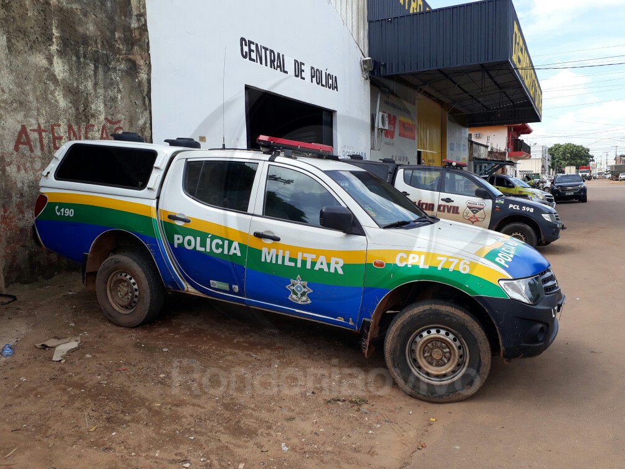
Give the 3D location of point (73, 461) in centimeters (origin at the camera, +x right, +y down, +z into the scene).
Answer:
(-148, 141, 294)

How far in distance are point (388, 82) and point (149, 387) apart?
1601cm

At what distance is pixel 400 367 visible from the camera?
151 inches

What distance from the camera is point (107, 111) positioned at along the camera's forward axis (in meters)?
7.35

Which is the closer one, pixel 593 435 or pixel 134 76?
pixel 593 435

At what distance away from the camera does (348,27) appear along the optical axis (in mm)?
14832

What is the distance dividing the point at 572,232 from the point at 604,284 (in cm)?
668

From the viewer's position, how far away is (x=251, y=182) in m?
4.54

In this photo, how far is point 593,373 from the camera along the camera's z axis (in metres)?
4.32

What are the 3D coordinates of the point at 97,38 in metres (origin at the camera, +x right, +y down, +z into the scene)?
(-3.26, -2.97, 7.20)

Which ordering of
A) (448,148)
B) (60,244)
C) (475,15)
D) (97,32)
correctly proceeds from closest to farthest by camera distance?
(60,244) < (97,32) < (475,15) < (448,148)

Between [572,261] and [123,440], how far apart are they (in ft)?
29.0

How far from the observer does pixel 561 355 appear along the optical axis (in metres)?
4.70

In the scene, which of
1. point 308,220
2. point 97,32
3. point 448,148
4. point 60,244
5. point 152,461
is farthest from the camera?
point 448,148

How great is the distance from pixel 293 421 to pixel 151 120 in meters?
6.13

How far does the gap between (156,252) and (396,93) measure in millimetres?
16265

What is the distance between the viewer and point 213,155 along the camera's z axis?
481 centimetres

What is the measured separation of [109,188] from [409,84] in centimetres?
1676

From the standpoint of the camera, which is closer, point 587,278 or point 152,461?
point 152,461

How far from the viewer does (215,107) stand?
30.7ft

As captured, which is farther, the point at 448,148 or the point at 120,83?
the point at 448,148

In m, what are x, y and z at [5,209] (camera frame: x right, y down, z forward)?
(-3.92, -0.32, 6.06)

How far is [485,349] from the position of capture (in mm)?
3603
